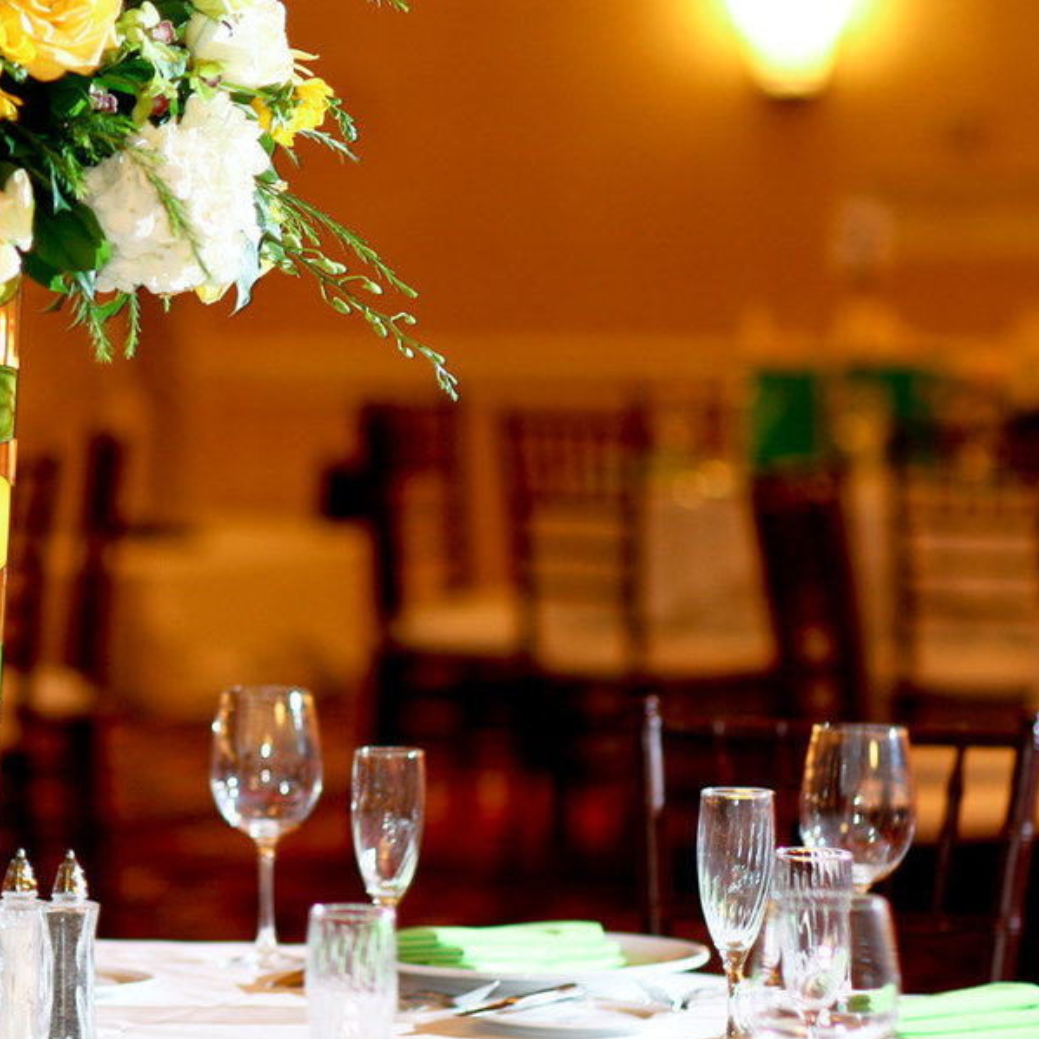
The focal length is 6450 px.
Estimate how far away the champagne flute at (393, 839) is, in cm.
470.4
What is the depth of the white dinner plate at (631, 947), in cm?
482.6
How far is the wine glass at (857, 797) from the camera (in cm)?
464.2
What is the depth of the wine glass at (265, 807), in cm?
485.6
